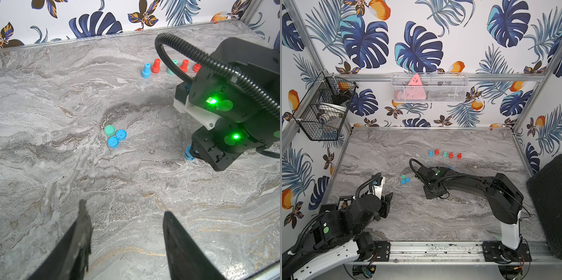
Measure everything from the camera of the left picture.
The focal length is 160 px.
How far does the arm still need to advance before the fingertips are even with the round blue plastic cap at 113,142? around 259 millimetres
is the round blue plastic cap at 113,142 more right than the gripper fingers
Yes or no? no
